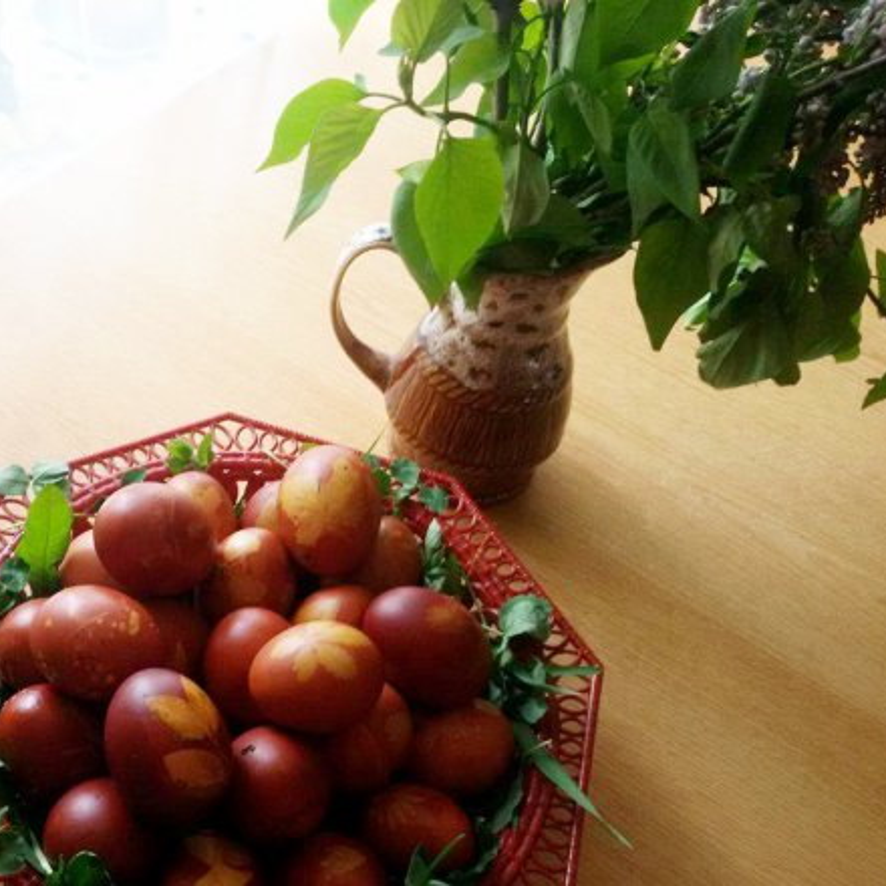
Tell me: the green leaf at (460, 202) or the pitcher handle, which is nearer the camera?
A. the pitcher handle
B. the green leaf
B
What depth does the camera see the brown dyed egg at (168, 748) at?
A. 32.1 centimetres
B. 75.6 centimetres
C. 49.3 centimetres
B
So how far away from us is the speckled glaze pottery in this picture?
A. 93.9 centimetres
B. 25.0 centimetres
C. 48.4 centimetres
A
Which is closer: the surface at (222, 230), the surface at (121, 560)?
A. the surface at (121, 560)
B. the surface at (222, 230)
A
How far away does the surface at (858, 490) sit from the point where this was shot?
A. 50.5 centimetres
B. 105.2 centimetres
B
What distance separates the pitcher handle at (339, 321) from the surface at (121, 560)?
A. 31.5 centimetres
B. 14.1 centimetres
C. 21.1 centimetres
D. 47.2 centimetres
C
